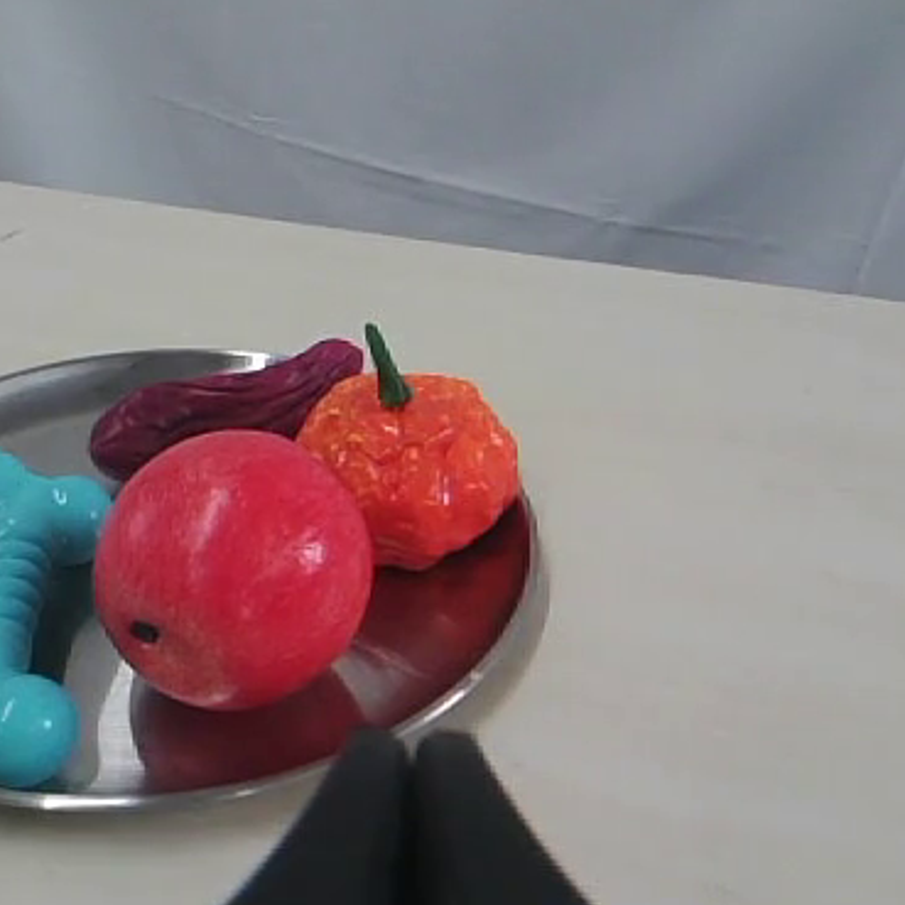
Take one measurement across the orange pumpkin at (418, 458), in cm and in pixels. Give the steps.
Actual size ≈ 7.6 cm
Edge pixels: (363, 371), (473, 543)
Apparent size = √((473 − 363)² + (543 − 371)²) = 204 px
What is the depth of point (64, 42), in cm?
94.0
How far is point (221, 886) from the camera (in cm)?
32.0
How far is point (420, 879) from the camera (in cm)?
9.7
